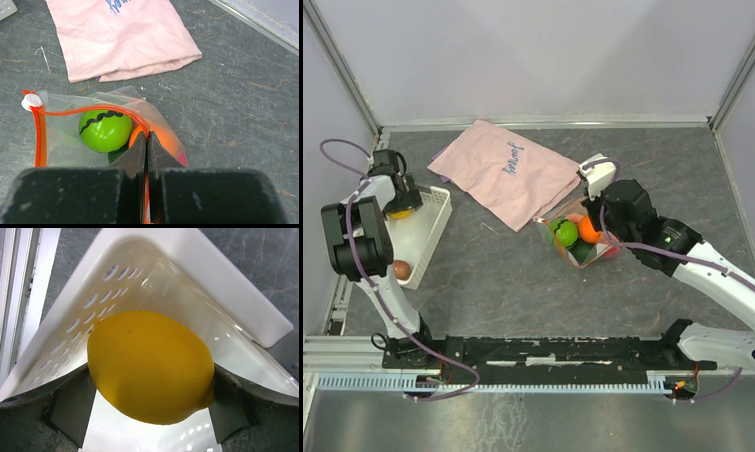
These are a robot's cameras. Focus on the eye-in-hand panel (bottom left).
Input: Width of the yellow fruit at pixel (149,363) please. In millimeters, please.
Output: approx. 76 mm
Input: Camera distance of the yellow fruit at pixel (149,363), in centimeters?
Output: approx. 9.9 cm
